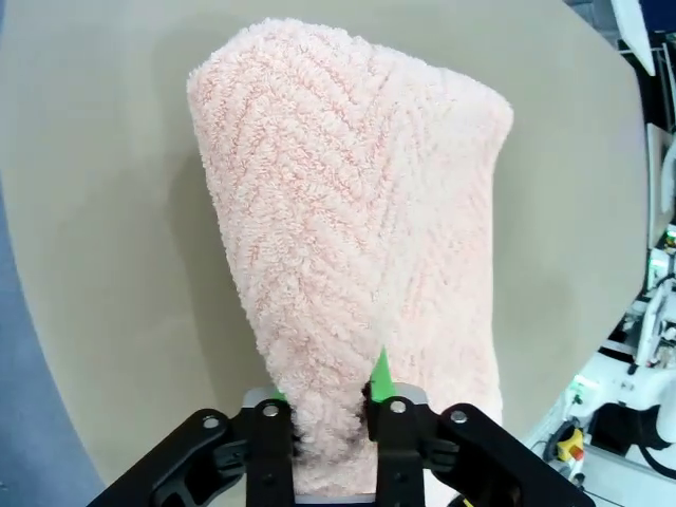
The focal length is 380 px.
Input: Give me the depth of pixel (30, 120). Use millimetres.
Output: approximately 126 millimeters
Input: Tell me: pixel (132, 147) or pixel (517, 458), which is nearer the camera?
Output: pixel (517, 458)
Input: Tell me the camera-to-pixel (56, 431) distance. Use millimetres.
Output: approximately 145 millimeters
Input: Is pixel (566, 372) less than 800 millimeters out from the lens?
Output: yes
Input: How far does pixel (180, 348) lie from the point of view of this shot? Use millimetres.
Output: approximately 184 millimeters
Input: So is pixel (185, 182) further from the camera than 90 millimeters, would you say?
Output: yes
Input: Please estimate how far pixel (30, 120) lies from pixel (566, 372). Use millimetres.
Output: approximately 669 millimeters
